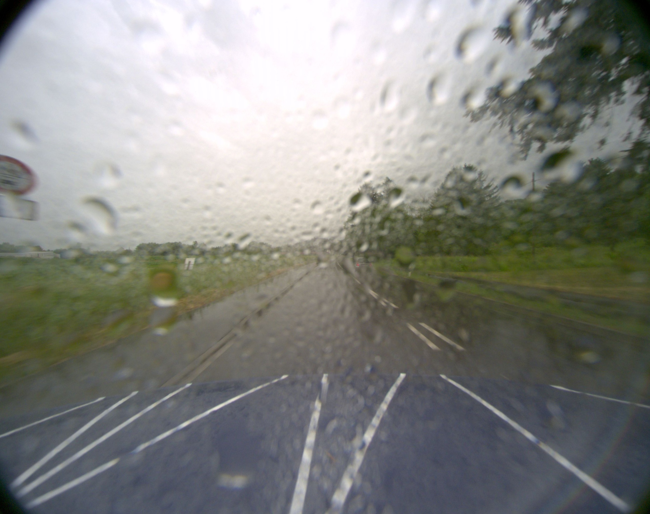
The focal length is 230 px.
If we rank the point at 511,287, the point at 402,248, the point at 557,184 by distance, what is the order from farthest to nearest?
the point at 557,184
the point at 402,248
the point at 511,287

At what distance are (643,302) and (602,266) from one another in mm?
27957

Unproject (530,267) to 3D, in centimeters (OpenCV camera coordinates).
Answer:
(2203, 85, 2469)

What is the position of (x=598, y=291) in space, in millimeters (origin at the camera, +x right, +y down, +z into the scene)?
(11893, 1391, 9951)

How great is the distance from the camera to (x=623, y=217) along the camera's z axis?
8804 mm

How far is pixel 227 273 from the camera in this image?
43.1 ft

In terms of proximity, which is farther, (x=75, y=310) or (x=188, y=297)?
(x=188, y=297)

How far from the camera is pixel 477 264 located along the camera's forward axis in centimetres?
2437

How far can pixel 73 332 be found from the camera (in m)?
4.10

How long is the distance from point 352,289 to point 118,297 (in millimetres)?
8192

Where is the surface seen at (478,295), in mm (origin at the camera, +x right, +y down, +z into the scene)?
(5885, 1374, 8814)

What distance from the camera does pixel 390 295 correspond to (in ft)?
30.4

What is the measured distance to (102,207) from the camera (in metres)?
4.09

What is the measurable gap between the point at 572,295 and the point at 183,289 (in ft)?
45.2

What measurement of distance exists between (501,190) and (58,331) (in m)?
62.3

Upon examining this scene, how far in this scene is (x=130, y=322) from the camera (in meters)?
5.21

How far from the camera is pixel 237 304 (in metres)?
7.71

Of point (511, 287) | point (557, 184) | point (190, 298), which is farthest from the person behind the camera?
point (557, 184)

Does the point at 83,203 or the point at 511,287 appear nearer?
the point at 83,203

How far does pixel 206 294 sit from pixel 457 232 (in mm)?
44164

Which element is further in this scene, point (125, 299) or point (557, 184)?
point (557, 184)

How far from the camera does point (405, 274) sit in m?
17.5

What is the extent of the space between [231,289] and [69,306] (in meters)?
5.59
